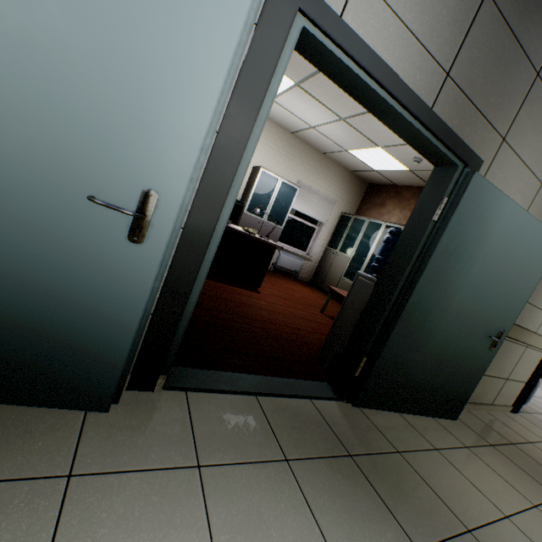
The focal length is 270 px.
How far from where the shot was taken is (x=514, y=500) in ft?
6.48

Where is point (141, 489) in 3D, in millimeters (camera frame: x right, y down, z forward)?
(-511, 857, 1064)

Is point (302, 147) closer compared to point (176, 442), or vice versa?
point (176, 442)

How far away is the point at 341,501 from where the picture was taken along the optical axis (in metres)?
1.38

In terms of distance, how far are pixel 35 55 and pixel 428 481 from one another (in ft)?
9.48

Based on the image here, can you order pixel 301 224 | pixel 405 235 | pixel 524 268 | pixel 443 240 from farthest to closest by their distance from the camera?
1. pixel 301 224
2. pixel 524 268
3. pixel 405 235
4. pixel 443 240

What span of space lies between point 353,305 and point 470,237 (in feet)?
3.64

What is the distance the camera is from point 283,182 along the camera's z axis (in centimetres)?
619

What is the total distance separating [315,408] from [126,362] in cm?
142

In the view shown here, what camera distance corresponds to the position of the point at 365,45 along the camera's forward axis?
142 centimetres

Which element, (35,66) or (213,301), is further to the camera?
(213,301)

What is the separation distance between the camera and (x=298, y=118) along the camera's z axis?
545 cm

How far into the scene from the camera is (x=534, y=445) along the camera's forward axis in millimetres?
3111

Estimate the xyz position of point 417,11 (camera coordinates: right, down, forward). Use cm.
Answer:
(80, -143, 149)

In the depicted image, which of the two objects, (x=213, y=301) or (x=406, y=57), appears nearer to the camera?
(x=406, y=57)

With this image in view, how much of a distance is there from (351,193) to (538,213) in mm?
5315

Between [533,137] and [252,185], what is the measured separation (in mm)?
4620

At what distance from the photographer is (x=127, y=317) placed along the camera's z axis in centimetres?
119

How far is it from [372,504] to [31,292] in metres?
1.90

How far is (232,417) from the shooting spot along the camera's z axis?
1.63m

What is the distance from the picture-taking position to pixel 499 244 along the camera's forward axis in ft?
7.34

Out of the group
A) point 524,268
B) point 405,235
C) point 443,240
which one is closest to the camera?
point 443,240

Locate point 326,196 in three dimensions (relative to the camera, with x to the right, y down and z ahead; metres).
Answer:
(1.49, -1.99, 7.28)
